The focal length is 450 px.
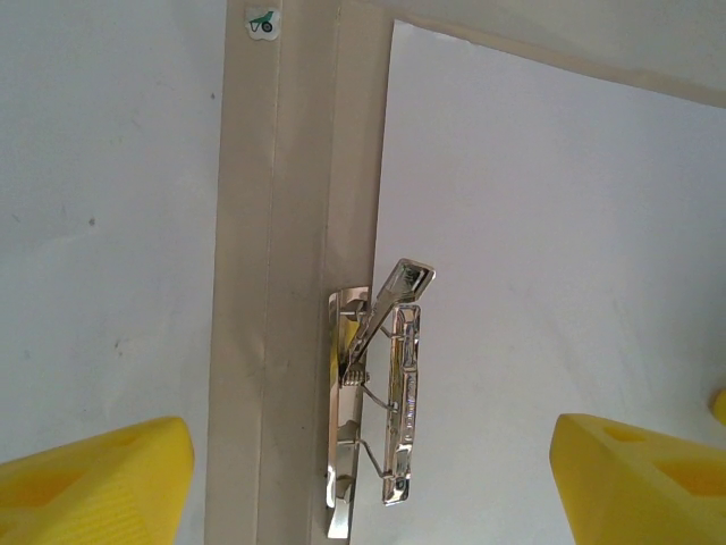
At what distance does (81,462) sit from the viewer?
0.071 meters

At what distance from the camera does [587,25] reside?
19.8cm

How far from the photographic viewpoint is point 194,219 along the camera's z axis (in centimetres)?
15.5

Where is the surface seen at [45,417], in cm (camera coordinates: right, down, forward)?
(-10.5, 4.8, 14.6)

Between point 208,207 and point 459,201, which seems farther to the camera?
point 459,201

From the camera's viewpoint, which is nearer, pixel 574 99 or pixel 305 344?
pixel 305 344

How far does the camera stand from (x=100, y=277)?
0.148 m

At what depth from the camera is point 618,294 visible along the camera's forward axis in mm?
213

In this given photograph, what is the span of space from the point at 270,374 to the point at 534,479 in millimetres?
134

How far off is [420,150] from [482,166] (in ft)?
0.095

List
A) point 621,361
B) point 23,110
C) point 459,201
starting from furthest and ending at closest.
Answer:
1. point 621,361
2. point 459,201
3. point 23,110

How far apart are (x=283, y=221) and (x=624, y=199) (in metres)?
0.161

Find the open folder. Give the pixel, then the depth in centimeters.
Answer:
(244, 284), 16.1 centimeters

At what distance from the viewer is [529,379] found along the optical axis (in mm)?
201

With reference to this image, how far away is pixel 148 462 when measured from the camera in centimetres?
7.7

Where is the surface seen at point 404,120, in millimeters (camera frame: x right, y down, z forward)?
(16, -59, 175)

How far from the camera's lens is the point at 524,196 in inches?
7.62

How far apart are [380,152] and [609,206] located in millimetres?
115
